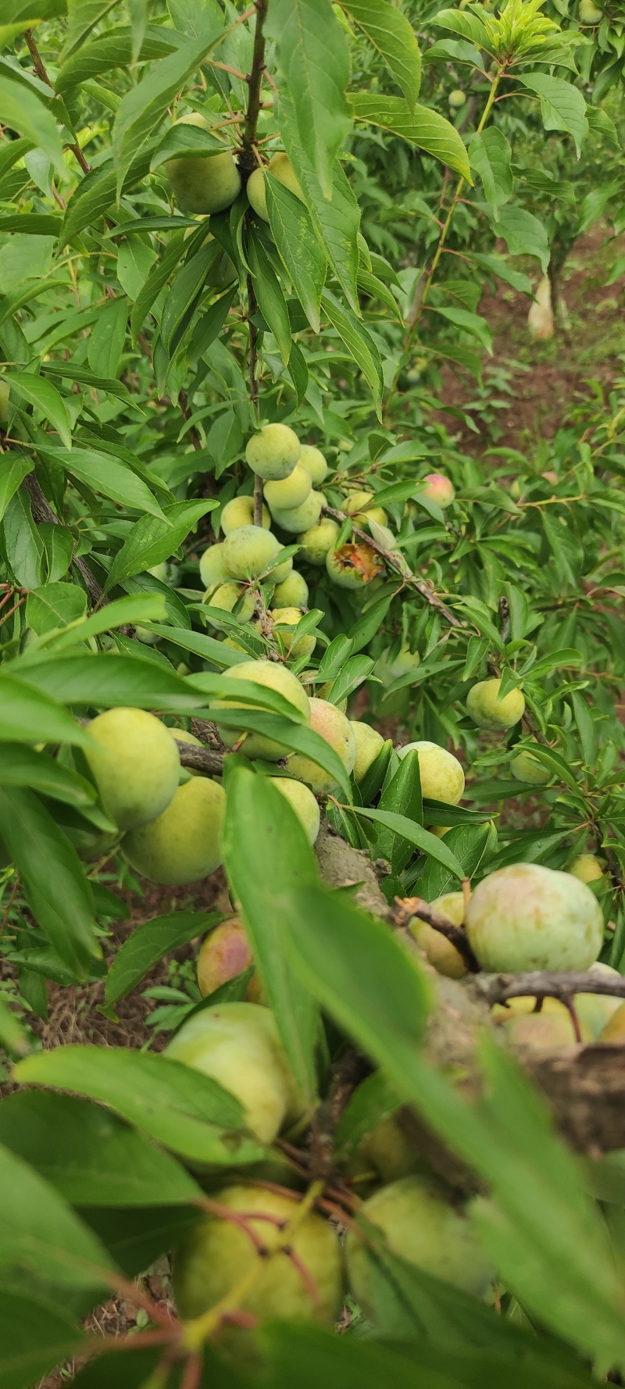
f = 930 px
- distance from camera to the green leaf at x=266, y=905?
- Its depth is about 0.250 m.
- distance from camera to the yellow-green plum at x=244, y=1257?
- Its depth is about 0.215 m.
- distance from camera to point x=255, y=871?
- Its depth is about 0.248 m.
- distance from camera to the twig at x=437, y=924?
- Its depth is about 0.272 m.
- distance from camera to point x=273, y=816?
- Its depth is about 0.259 m.
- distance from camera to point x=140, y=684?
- Its depth is about 0.265 m.
